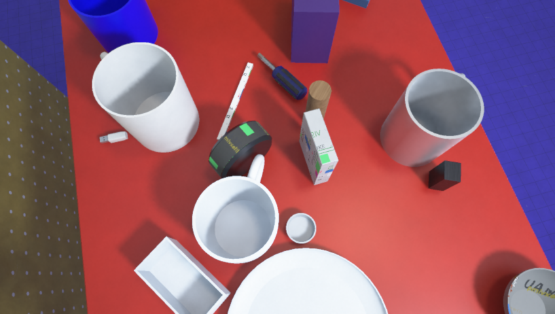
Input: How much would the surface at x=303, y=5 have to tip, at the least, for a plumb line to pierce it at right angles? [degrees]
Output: Approx. 0 deg
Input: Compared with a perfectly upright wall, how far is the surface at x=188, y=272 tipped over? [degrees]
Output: Approx. 90 deg
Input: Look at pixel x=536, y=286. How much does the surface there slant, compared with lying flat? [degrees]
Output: Approx. 42 deg
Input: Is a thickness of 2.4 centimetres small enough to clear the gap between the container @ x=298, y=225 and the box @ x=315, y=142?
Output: Yes
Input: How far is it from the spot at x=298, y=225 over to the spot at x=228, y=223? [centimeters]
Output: Approx. 9.5 centimetres
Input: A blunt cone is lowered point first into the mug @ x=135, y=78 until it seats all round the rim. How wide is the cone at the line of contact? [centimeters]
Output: Approx. 9.5 centimetres
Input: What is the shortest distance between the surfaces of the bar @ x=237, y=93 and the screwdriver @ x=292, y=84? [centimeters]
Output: Approx. 1.3 centimetres
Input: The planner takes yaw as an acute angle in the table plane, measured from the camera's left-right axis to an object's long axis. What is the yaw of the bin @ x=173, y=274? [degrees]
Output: Approx. 41 deg
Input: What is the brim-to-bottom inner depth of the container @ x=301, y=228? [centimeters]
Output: Approx. 1.3 centimetres
